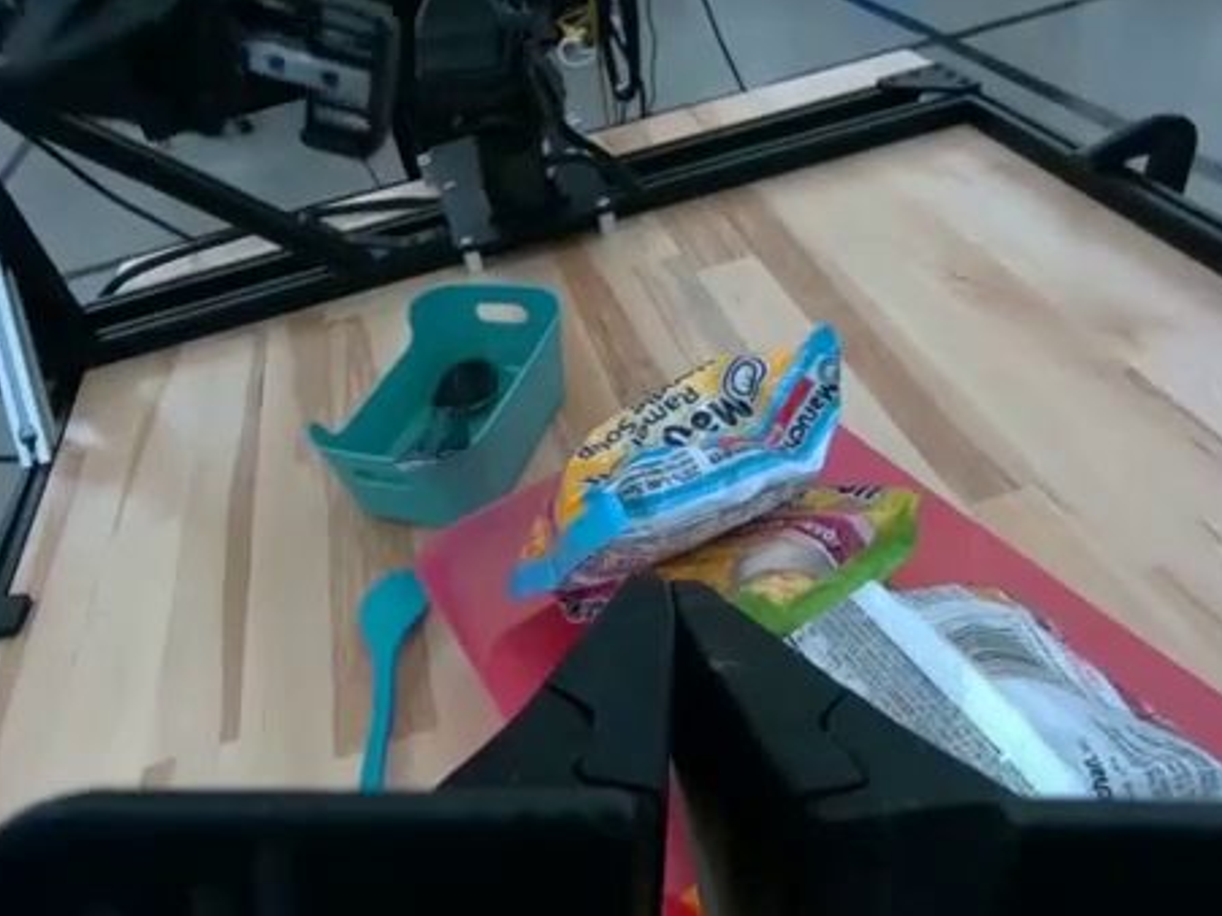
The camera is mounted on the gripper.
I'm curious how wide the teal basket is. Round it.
Around 17cm across.

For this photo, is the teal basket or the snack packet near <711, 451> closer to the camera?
Pretty sure it's the snack packet.

